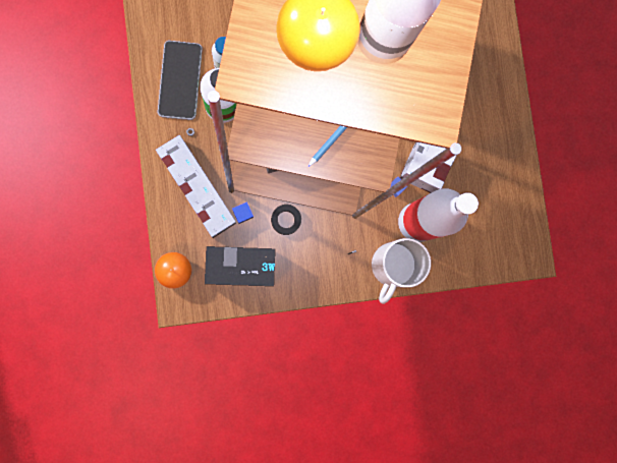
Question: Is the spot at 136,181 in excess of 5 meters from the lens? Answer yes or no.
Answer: no

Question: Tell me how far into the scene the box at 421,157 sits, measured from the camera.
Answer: 1.26 meters

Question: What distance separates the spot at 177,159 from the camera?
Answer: 1.24 meters

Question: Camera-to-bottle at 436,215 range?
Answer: 1.09 meters

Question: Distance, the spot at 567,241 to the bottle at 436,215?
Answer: 1.19 meters

